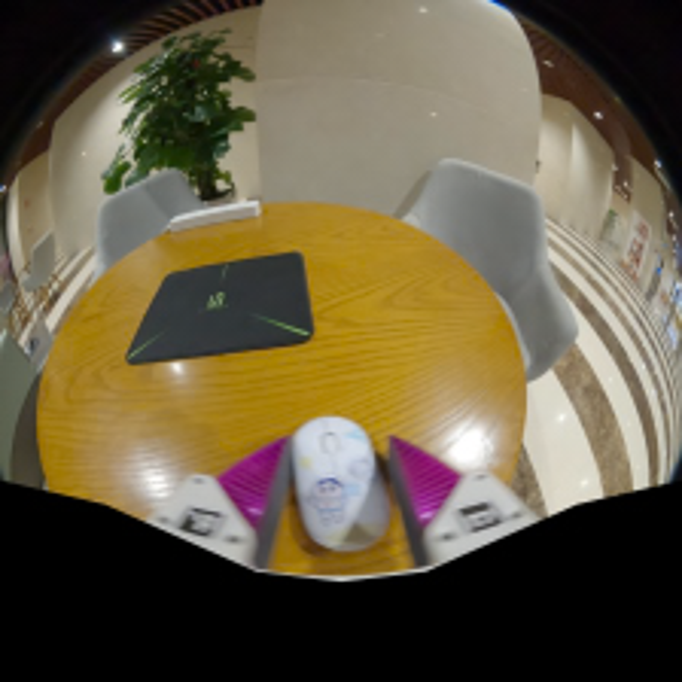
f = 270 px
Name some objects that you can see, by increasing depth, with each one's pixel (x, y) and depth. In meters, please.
black mouse pad: [263, 302], 0.323 m
white rectangular box: [239, 211], 0.537 m
gray chair: [494, 220], 0.850 m

